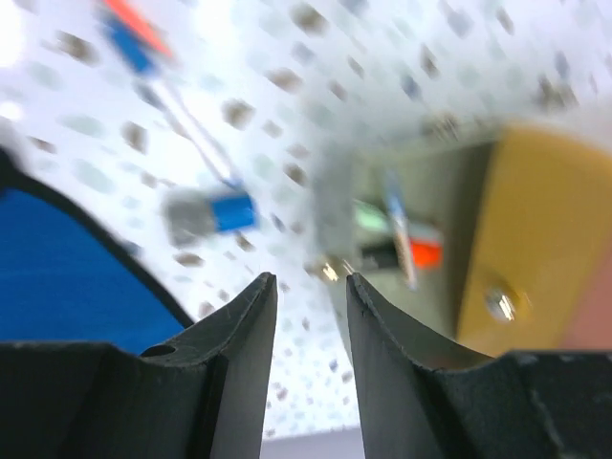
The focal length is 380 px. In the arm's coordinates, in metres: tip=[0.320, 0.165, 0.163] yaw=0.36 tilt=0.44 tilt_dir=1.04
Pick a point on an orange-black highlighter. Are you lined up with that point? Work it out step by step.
Orange-black highlighter: pixel (421, 254)
Spot straight below the gripper: (236, 142)
Offset right in the image ~ 0.149 m
Offset up in the image ~ -0.110 m
Image right, in the arm's axes = (cos(yaw), sin(yaw)) = (cos(0.36), sin(0.36)) = (0.936, 0.352)
Image up, in the arm's axes = (-sin(yaw), cos(yaw)) = (-0.352, 0.936)
Move = offset right * image right + offset up * image up = 0.149 * (0.936, 0.352) + (-0.110) * (-0.352, 0.936) = (0.178, -0.051) m
Goal = tip + move = (0.320, 0.165) + (0.178, -0.051) = (0.498, 0.114) m
Distance to move = sqrt(0.178**2 + (-0.051)**2) = 0.185 m
Lined up (within 0.02 m)? 0.185 >= 0.02, so no
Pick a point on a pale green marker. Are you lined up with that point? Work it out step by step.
Pale green marker: pixel (370, 216)
Spot straight below the gripper: (236, 142)
Offset right in the image ~ 0.100 m
Offset up in the image ~ -0.066 m
Image right, in the arm's axes = (cos(yaw), sin(yaw)) = (cos(0.36), sin(0.36)) = (0.936, 0.352)
Image up, in the arm's axes = (-sin(yaw), cos(yaw)) = (-0.352, 0.936)
Move = offset right * image right + offset up * image up = 0.100 * (0.936, 0.352) + (-0.066) * (-0.352, 0.936) = (0.117, -0.027) m
Goal = tip + move = (0.320, 0.165) + (0.117, -0.027) = (0.437, 0.138) m
Distance to move = sqrt(0.117**2 + (-0.027)**2) = 0.120 m
Lined up (within 0.02 m)? 0.120 >= 0.02, so no
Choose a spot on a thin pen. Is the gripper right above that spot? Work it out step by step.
Thin pen: pixel (399, 229)
Spot straight below the gripper: (236, 142)
Offset right in the image ~ 0.113 m
Offset up in the image ~ -0.067 m
Image right, in the arm's axes = (cos(yaw), sin(yaw)) = (cos(0.36), sin(0.36)) = (0.936, 0.352)
Image up, in the arm's axes = (-sin(yaw), cos(yaw)) = (-0.352, 0.936)
Move = offset right * image right + offset up * image up = 0.113 * (0.936, 0.352) + (-0.067) * (-0.352, 0.936) = (0.129, -0.023) m
Goal = tip + move = (0.320, 0.165) + (0.129, -0.023) = (0.449, 0.142) m
Distance to move = sqrt(0.129**2 + (-0.023)**2) = 0.131 m
Lined up (within 0.02 m)? 0.131 >= 0.02, so no
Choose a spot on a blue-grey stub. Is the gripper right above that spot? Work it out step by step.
Blue-grey stub: pixel (207, 215)
Spot straight below the gripper: (236, 142)
Offset right in the image ~ -0.029 m
Offset up in the image ~ -0.043 m
Image right, in the arm's axes = (cos(yaw), sin(yaw)) = (cos(0.36), sin(0.36)) = (0.936, 0.352)
Image up, in the arm's axes = (-sin(yaw), cos(yaw)) = (-0.352, 0.936)
Move = offset right * image right + offset up * image up = -0.029 * (0.936, 0.352) + (-0.043) * (-0.352, 0.936) = (-0.012, -0.050) m
Goal = tip + move = (0.320, 0.165) + (-0.012, -0.050) = (0.308, 0.115) m
Distance to move = sqrt((-0.012)**2 + (-0.050)**2) = 0.051 m
Lined up (within 0.02 m)? 0.051 >= 0.02, so no
